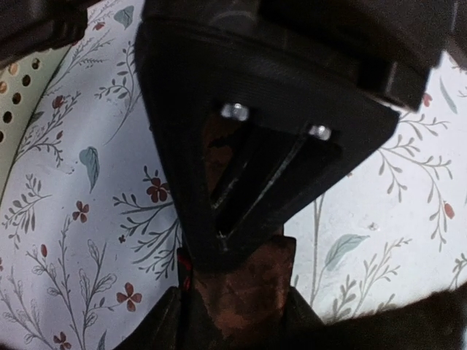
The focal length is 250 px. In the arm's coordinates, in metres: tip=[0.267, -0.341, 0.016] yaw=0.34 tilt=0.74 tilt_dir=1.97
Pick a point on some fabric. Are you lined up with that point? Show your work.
Fabric: pixel (90, 229)
Spot straight below the gripper: (232, 297)
Offset right in the picture ~ -0.079 m
Offset up in the picture ~ 0.027 m
Picture right, in the arm's axes = (cos(yaw), sin(yaw)) = (cos(0.34), sin(0.34)) = (0.943, 0.333)
Picture up, in the arm's axes = (-sin(yaw), cos(yaw)) = (-0.333, 0.943)
Move = offset right * picture right + offset up * picture up = -0.079 * (0.943, 0.333) + 0.027 * (-0.333, 0.943) = (-0.083, -0.001) m
Target = tip + move = (0.267, -0.341) + (-0.083, -0.001) = (0.184, -0.342) m
Distance to move = sqrt((-0.083)**2 + (-0.001)**2) = 0.083 m
Lined up (within 0.02 m)? 0.083 >= 0.02, so no
